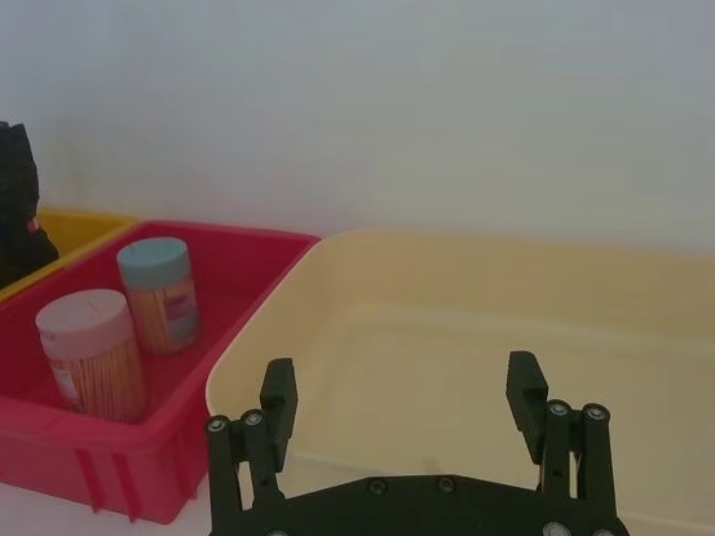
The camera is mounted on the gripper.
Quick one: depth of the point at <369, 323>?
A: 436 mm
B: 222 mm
A

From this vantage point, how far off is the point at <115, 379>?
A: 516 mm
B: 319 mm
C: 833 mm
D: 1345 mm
B

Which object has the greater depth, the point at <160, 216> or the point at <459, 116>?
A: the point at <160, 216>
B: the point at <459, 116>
A

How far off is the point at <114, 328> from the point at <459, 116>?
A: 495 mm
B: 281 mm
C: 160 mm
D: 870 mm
B

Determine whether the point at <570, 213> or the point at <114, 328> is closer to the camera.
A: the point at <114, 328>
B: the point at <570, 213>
A

